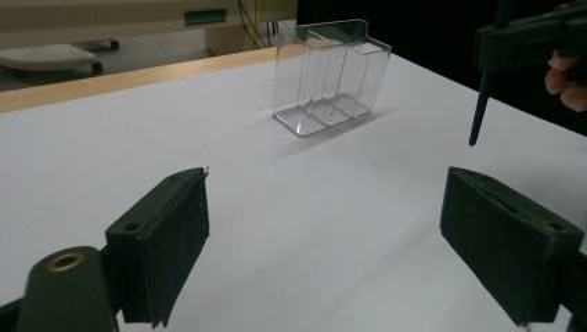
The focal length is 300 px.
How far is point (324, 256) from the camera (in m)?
0.220
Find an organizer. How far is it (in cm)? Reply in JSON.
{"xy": [330, 76], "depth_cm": 29.9}
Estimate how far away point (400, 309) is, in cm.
19.6
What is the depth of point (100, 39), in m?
1.178
